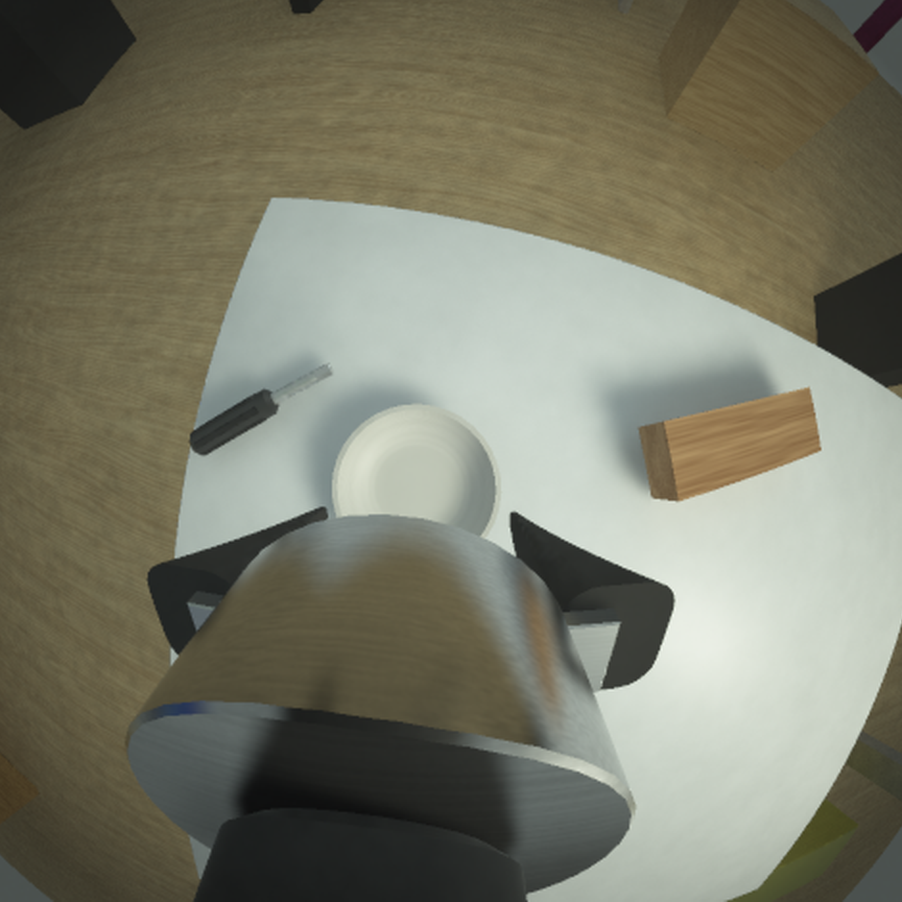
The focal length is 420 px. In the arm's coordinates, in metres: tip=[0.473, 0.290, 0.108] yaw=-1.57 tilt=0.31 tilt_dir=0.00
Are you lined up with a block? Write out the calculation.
Block: pixel (728, 444)
Where the gripper would land: (425, 500)
Error right in the picture: about 0.181 m
Error up in the picture: about 0.035 m
Picture right, in the arm's axes = (cos(yaw), sin(yaw)) = (cos(-1.57), sin(-1.57)) = (0.001, -1.000)
Picture up, in the arm's axes = (-sin(yaw), cos(yaw)) = (1.000, 0.001)
Move = error right * picture right + error up * picture up = 0.181 * (0.001, -1.000) + 0.035 * (1.000, 0.001) = (0.035, -0.181) m
Target = tip + move = (0.473, 0.290) + (0.035, -0.181) = (0.508, 0.109) m
Distance to move = sqrt(0.035^2 + (-0.181)^2) = 0.184 m
Lined up (within 0.02 m)? 0.184 >= 0.02, so no
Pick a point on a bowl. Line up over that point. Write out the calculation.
Bowl: pixel (419, 469)
Where the gripper would land: (425, 500)
Error right in the picture: about -0.004 m
Error up in the picture: about 0.018 m
Picture right, in the arm's axes = (cos(yaw), sin(yaw)) = (cos(-1.57), sin(-1.57)) = (0.001, -1.000)
Picture up, in the arm's axes = (-sin(yaw), cos(yaw)) = (1.000, 0.001)
Move = error right * picture right + error up * picture up = -0.004 * (0.001, -1.000) + 0.018 * (1.000, 0.001) = (0.018, 0.004) m
Target = tip + move = (0.473, 0.290) + (0.018, 0.004) = (0.491, 0.294) m
Distance to move = sqrt(0.018^2 + 0.004^2) = 0.018 m
Lined up to begin with (within 0.02 m)? 0.018 < 0.02, so yes
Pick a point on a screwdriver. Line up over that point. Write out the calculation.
Screwdriver: pixel (250, 413)
Where the gripper would land: (425, 500)
Error right in the picture: about -0.104 m
Error up in the picture: about 0.047 m
Picture right, in the arm's axes = (cos(yaw), sin(yaw)) = (cos(-1.57), sin(-1.57)) = (0.001, -1.000)
Picture up, in the arm's axes = (-sin(yaw), cos(yaw)) = (1.000, 0.001)
Move = error right * picture right + error up * picture up = -0.104 * (0.001, -1.000) + 0.047 * (1.000, 0.001) = (0.047, 0.104) m
Target = tip + move = (0.473, 0.290) + (0.047, 0.104) = (0.520, 0.394) m
Distance to move = sqrt(0.047^2 + 0.104^2) = 0.114 m
Lined up to begin with (within 0.02 m)? 0.114 >= 0.02, so no
